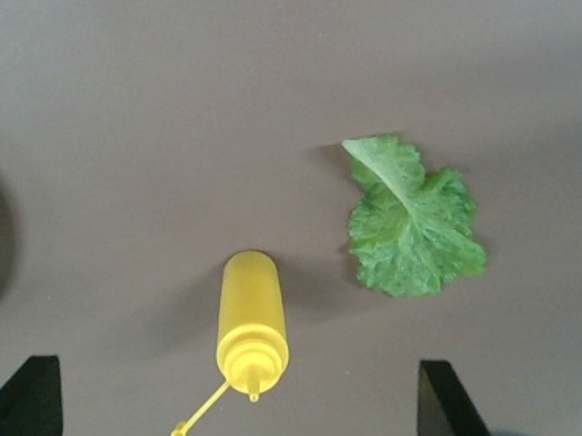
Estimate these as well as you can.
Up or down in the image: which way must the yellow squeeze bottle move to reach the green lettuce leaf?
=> Up.
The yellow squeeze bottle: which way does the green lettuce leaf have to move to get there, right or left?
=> Left.
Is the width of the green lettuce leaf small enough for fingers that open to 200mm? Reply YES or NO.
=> YES.
